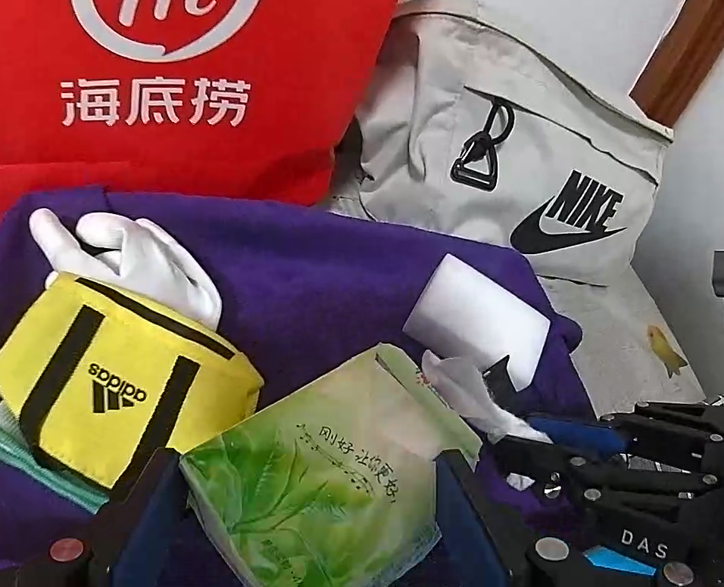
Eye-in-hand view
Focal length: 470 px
1. Work out how far the green tissue pack @ column 316, row 493 is from the camera's viewpoint. In mm, please.
Around 108 millimetres.
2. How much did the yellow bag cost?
The photo doesn't show what the yellow bag cost, so I can't tell.
3. Can you tell how far the spot at column 285, row 66 is from the camera, in mm?
Around 213 millimetres.
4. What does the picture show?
Black gripper jaws are around a green packet, with a yellow Adidas bag, a purple cloth, a red bag and a pale Nike bag nearby.
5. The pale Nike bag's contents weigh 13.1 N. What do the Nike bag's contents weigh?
The Nike bag's contents weigh 13.1 N.
6. Say the depth of the spot at column 166, row 377. In mm, please.
Around 169 millimetres.
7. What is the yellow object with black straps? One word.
Bag
